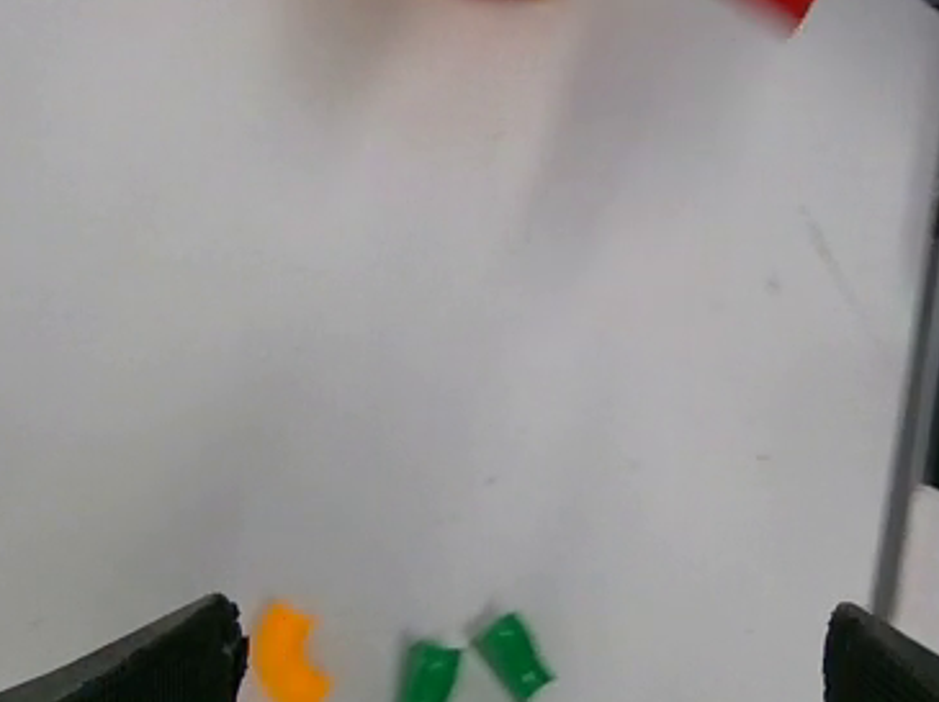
The correct sideways move for the gripper to avoid the green lego at [505, 644] is to the right.
From the camera's view, the orange curved lego at [294, 682] is located, with respect to the hand, on the left.
